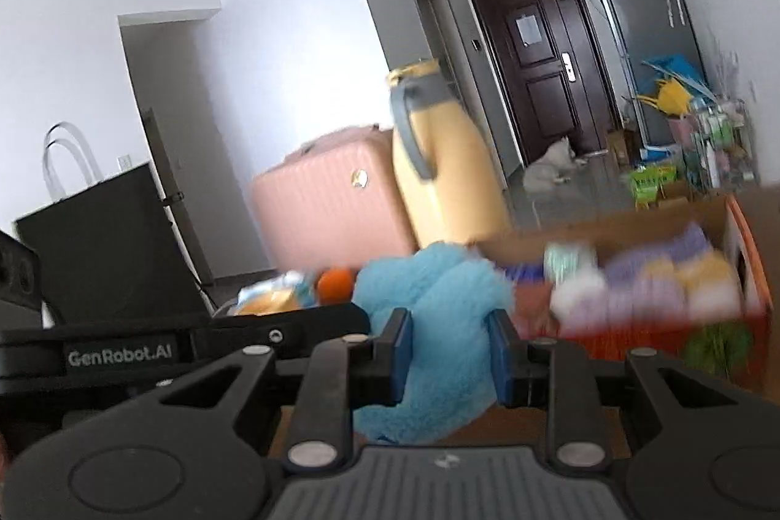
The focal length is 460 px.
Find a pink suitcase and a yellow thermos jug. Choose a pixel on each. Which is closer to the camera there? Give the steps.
Pink suitcase: at (330, 205), depth ≈ 73.9 cm
Yellow thermos jug: at (442, 164), depth ≈ 60.4 cm
Compare the depths: 60.4 < 73.9
Answer: yellow thermos jug
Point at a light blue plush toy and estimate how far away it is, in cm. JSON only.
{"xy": [449, 289], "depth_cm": 16.1}
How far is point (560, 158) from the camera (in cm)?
431.1
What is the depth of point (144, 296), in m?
0.57
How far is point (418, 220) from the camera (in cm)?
65.0
